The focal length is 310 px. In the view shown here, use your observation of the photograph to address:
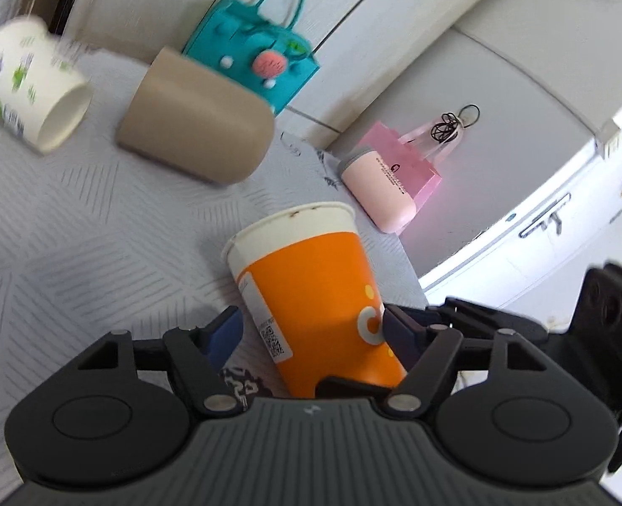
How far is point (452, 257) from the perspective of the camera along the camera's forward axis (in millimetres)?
804

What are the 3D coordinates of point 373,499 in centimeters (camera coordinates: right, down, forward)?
(1.0, 3.8, 3.7)

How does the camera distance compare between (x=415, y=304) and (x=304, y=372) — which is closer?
(x=304, y=372)

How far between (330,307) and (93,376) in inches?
4.35

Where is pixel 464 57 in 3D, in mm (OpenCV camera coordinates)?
(528, -659, 818)

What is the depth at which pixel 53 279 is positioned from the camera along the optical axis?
11.3 cm

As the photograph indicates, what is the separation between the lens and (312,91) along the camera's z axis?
93.3cm

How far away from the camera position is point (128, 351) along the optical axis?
0.259ft

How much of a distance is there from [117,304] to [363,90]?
1.09 meters

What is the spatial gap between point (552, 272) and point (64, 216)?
1747 millimetres

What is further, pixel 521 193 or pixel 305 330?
pixel 521 193

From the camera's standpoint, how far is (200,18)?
1.929 feet

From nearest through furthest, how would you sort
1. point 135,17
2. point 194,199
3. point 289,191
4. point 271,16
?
point 194,199, point 289,191, point 135,17, point 271,16

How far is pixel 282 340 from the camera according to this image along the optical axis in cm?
15.5

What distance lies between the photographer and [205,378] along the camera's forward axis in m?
0.07

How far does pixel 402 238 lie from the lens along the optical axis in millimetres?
917

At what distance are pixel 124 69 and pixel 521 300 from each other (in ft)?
5.85

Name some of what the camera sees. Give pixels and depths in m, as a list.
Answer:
- orange paper cup (315, 299): 0.150 m
